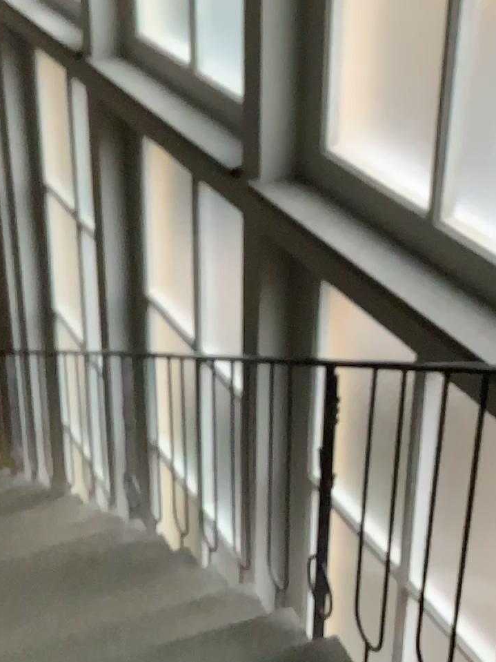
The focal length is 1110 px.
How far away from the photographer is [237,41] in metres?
4.24

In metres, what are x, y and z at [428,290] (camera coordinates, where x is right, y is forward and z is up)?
(0.48, 2.94, 0.11)

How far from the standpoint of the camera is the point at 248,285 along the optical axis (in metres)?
4.02

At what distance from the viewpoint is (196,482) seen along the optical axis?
4.15 m

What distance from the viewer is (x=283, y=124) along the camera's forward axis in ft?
11.7

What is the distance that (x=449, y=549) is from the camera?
2.34 meters

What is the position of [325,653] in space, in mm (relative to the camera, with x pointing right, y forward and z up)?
(210, 3052, -866)

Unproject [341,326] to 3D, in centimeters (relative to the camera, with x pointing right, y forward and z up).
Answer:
(28, 337, 1)

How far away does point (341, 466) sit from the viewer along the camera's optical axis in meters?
2.94

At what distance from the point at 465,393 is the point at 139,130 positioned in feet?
8.63

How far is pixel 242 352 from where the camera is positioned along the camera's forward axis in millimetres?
3773

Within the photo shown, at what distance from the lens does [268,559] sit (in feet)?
11.6

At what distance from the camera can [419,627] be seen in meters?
2.48
